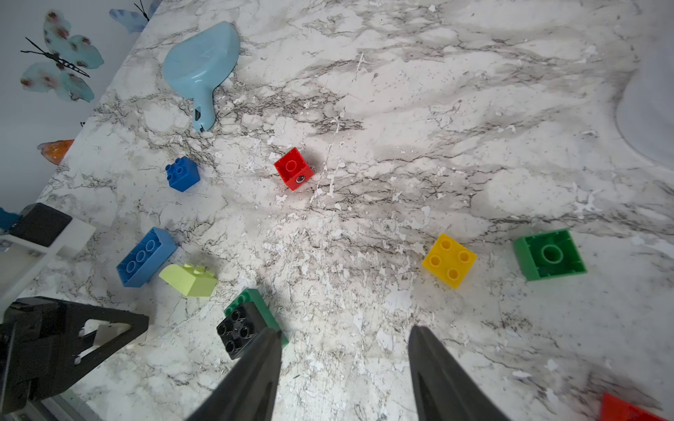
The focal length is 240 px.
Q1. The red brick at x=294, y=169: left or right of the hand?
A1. left

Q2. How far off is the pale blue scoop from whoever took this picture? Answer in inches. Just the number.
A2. 14.0

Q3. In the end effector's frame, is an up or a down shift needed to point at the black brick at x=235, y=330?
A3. down

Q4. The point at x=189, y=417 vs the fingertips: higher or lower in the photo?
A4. lower

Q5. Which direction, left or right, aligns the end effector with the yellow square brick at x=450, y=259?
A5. right

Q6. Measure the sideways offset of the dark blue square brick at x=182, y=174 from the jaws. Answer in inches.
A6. left by 8.2

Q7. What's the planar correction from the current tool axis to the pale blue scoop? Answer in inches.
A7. left by 8.3; up by 4.1

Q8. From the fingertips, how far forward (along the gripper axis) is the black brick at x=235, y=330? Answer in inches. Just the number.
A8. 3.0

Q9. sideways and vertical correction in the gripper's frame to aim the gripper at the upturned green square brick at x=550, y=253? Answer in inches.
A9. right by 6.4; down by 0.9

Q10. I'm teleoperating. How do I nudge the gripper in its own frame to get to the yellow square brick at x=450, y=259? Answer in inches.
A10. right by 3.6; down by 1.4; forward by 3.8

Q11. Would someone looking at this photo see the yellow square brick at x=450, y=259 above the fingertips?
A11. yes

